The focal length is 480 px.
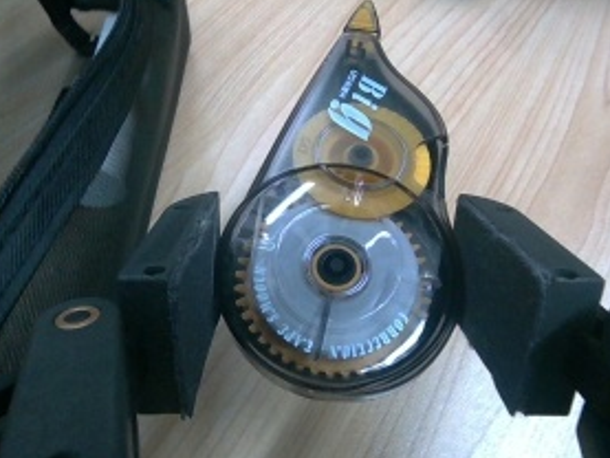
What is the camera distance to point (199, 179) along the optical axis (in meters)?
0.191

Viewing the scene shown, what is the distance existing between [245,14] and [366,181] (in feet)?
0.590

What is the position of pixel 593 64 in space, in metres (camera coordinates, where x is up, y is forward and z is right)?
(0.077, 0.223, 0.135)

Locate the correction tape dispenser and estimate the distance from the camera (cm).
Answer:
(338,249), 9.2 cm

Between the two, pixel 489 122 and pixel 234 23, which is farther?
pixel 234 23

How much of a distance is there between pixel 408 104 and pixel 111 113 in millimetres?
68

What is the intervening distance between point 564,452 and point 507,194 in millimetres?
91

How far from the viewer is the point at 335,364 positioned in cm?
8.9

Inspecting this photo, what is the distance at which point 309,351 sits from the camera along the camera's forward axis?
8.9cm

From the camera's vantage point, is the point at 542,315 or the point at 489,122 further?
the point at 489,122

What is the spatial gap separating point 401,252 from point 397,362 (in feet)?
0.067

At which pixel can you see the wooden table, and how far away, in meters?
(595, 93), 0.214 meters

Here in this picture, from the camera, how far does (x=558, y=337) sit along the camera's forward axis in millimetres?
75

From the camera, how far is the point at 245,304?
0.304 ft

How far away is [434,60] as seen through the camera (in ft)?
0.733

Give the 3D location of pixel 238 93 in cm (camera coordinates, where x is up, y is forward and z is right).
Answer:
(6.1, 21.3, -3.0)

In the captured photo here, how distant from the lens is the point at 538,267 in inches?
2.95

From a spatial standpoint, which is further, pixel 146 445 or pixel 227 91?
pixel 227 91

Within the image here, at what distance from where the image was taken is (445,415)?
0.490 ft
